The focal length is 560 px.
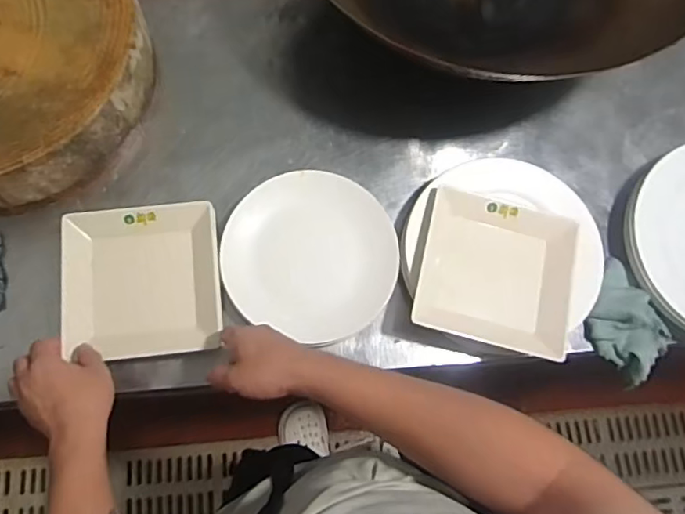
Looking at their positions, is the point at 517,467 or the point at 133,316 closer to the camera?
the point at 517,467

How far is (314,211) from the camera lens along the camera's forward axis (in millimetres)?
748

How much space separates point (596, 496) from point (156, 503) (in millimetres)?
1293

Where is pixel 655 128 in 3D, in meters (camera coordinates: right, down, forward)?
(0.460, -0.189, 0.860)

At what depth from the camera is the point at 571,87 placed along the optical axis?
2.762 ft

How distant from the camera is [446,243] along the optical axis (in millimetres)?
720

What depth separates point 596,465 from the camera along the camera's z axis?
17.15 inches

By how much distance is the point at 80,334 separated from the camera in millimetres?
664

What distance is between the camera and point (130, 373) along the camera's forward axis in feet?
2.296

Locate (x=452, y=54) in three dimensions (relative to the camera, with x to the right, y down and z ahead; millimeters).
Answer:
(157, -290, 819)

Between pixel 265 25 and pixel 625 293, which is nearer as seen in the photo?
pixel 625 293

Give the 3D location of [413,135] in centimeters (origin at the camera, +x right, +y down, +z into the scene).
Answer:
(10.0, -17.2, 80.4)

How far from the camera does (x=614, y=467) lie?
5.345 ft

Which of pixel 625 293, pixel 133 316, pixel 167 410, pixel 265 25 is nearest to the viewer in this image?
pixel 133 316

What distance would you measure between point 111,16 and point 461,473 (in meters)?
0.657

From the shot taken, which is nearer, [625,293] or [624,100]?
[625,293]

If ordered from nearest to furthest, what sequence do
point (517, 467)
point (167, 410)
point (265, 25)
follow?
point (517, 467)
point (265, 25)
point (167, 410)

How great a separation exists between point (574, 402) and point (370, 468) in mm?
1272

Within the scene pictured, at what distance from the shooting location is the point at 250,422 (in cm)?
203.2

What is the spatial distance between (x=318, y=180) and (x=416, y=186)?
14.3 cm

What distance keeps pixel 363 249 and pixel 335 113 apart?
0.684ft

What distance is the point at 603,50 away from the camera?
73.1 cm

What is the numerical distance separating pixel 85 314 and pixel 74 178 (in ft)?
0.590
